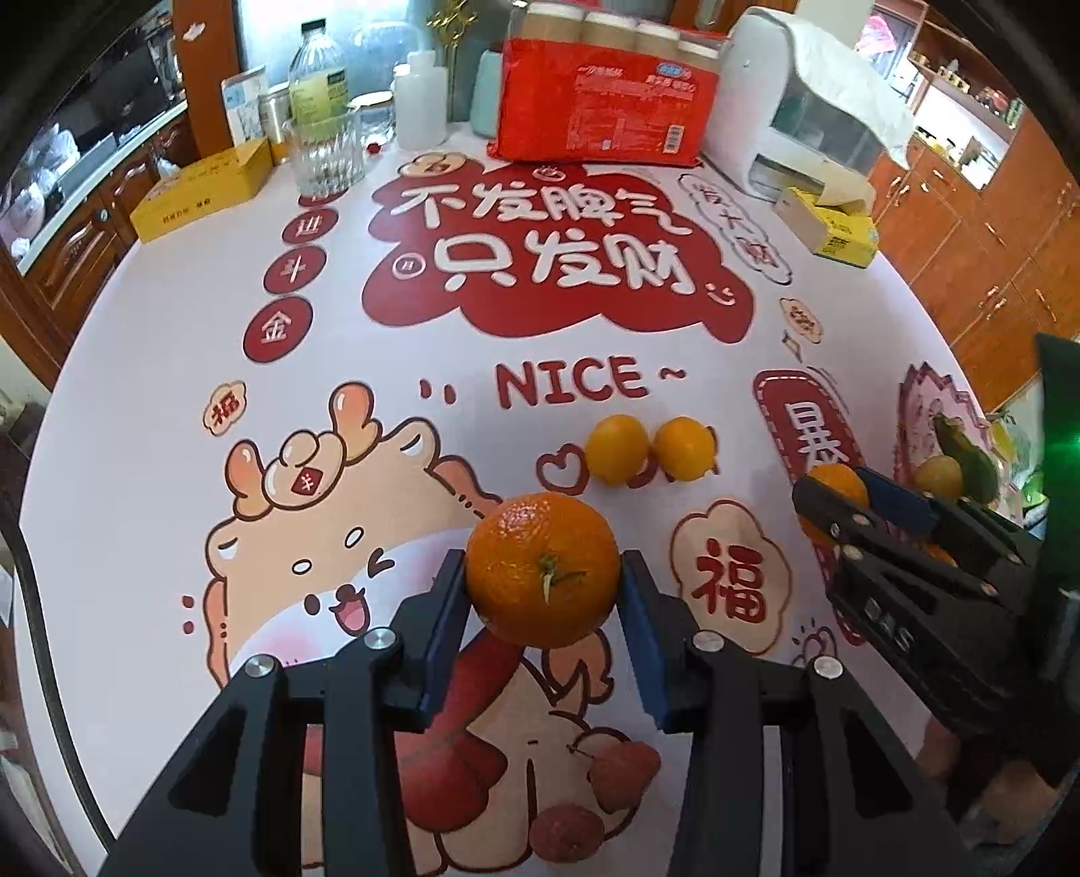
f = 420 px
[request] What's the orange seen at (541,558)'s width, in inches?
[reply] It measures about 1.6 inches.
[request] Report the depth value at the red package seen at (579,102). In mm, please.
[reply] Approximately 309 millimeters.
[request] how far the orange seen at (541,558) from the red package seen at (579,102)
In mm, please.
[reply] approx 446 millimeters
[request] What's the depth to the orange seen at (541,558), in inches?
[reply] About 3.9 inches from the camera.
